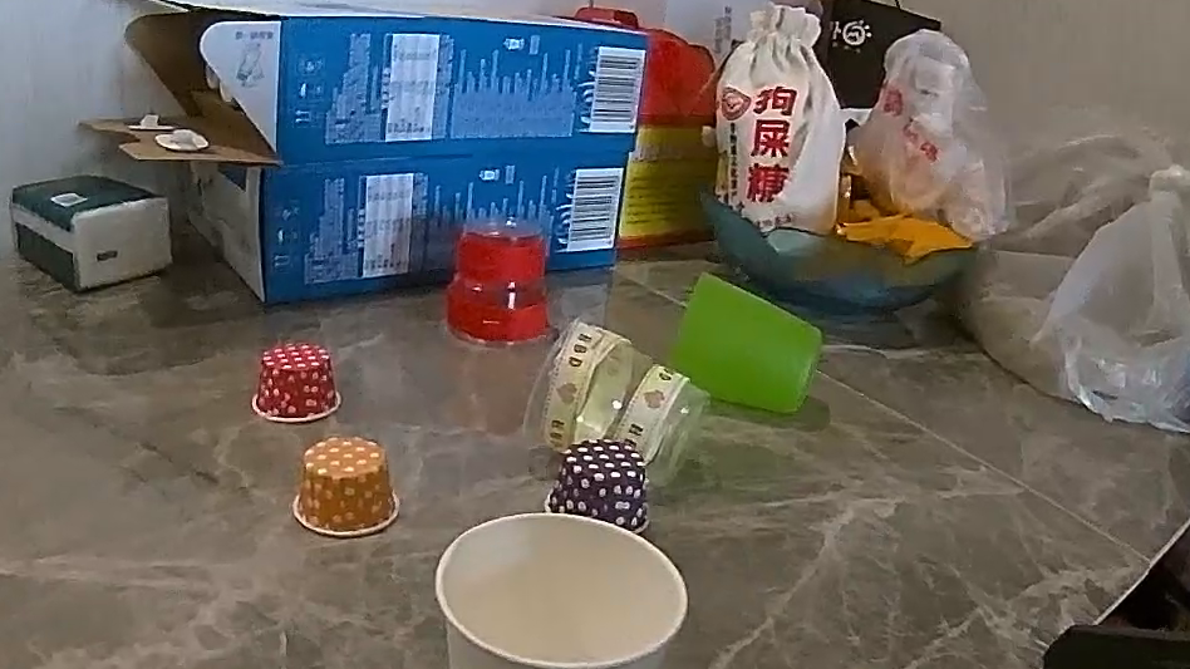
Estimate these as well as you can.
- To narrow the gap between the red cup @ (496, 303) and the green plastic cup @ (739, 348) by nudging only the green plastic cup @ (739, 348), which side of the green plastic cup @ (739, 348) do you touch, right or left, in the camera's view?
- right
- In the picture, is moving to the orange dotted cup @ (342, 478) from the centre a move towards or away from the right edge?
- away from
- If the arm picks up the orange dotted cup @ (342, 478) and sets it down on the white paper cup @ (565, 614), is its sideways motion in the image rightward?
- yes
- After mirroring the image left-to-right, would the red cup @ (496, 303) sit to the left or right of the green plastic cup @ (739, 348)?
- right
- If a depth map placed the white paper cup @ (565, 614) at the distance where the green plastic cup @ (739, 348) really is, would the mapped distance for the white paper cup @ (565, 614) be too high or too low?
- too high
